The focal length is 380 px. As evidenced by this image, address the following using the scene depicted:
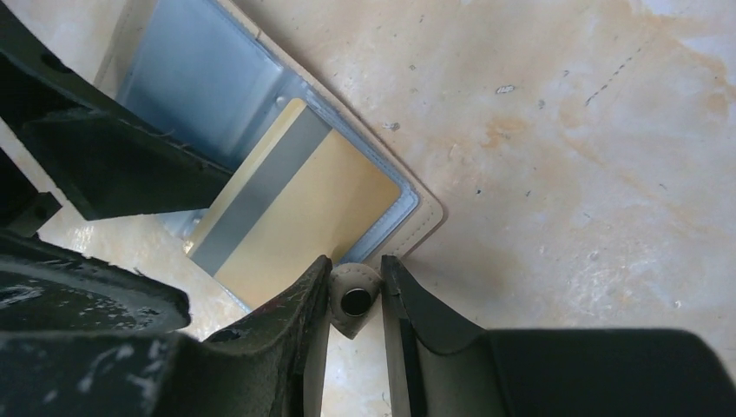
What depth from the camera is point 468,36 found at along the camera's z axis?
0.437 ft

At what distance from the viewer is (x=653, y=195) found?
117 millimetres

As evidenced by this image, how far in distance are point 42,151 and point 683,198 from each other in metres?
0.23

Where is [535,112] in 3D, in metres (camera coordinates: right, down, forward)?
(0.057, -0.034, 0.128)

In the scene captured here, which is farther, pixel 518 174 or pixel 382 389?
pixel 382 389

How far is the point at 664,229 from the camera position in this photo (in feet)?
0.38

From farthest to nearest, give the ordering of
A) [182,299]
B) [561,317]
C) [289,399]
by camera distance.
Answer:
1. [561,317]
2. [182,299]
3. [289,399]

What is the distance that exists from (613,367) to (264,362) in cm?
4.0

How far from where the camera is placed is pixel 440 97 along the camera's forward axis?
0.456 ft

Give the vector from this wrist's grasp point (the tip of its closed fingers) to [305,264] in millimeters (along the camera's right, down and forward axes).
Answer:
(-22, 2, 8)

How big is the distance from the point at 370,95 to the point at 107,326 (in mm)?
116

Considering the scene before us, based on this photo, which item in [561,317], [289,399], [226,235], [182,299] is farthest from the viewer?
[226,235]

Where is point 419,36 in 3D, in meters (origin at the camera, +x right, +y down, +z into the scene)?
(0.019, -0.065, 0.140)

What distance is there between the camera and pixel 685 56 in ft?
0.36

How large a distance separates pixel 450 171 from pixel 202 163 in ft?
0.32

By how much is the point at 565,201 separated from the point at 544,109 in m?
0.03

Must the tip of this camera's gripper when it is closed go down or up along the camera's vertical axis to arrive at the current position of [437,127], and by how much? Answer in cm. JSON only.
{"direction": "up", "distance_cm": 5.2}

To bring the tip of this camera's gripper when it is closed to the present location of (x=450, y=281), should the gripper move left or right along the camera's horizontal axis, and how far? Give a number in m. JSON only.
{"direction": "right", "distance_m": 0.035}

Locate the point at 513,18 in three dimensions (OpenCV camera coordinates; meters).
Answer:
(0.050, -0.066, 0.127)

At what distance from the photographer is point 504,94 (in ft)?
0.43

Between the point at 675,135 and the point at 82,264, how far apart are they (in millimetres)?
173

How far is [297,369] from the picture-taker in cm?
7.4

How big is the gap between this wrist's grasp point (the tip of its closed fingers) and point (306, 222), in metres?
0.03

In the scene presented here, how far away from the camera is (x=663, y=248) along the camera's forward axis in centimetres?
11.8

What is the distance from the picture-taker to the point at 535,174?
129mm

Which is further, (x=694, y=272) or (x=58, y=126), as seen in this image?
(x=58, y=126)

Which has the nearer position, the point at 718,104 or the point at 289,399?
the point at 289,399
